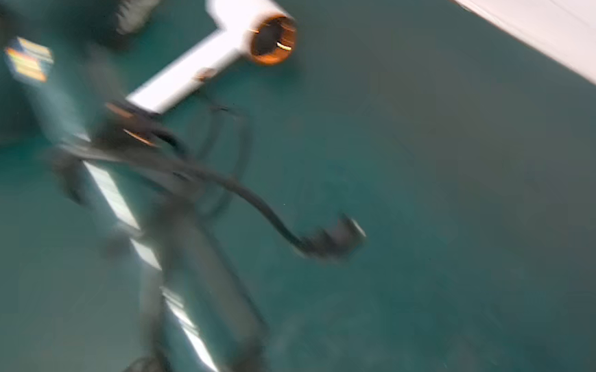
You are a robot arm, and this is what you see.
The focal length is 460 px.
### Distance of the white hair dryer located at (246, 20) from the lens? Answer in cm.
61.8

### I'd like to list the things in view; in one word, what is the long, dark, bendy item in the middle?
Cable

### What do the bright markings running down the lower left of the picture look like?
They look like a broken line of shiny white streaks slanting down to the right.

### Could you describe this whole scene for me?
A white hair dryer with an orange-rimmed opening lies on a dark green surface, next to a black cord ending in a plug. Blurry dark shapes and bright streaks cover the left side, and a pale edge crosses the top right corner. The picture looks smeared, as if the camera was moving.

